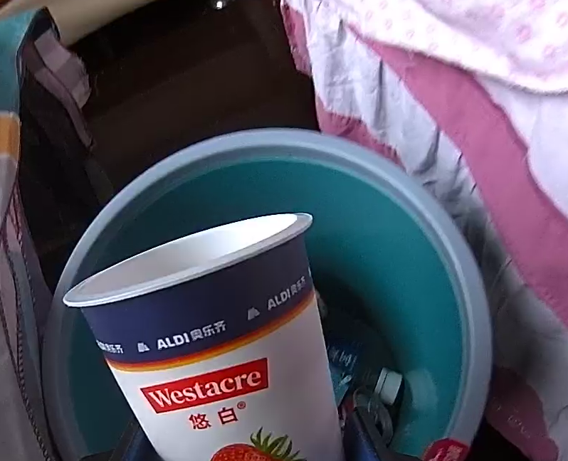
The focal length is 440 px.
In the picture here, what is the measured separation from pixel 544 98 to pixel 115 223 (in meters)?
0.23

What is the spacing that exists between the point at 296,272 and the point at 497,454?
39.0cm

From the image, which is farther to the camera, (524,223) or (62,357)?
(62,357)

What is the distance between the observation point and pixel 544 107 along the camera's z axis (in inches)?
5.95

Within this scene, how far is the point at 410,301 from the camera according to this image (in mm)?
293

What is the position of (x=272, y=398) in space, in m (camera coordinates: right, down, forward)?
(-0.002, 0.034, 0.083)

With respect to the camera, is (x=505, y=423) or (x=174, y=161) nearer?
(x=174, y=161)

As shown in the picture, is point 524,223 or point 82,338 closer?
point 524,223

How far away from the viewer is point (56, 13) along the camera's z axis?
32.45 inches

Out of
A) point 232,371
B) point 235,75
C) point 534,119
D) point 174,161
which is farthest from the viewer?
point 235,75

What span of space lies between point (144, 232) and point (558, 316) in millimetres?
244

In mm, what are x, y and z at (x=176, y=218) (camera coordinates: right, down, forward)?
(-69, -9, 278)

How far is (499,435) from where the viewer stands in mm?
351

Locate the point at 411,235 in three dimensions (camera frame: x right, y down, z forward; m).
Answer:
(0.070, 0.001, 0.235)

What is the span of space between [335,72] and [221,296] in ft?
1.14

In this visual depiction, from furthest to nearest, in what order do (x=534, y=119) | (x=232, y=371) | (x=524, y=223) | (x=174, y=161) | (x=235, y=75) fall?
(x=235, y=75) > (x=174, y=161) > (x=524, y=223) > (x=534, y=119) > (x=232, y=371)

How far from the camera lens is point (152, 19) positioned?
112.3 cm

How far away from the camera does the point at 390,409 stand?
1.166ft

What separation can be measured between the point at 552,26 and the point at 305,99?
786mm

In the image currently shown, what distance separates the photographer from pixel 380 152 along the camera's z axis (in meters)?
0.41

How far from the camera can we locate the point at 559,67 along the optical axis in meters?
0.13

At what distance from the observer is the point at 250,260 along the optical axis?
3.12 inches

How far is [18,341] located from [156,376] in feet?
0.55
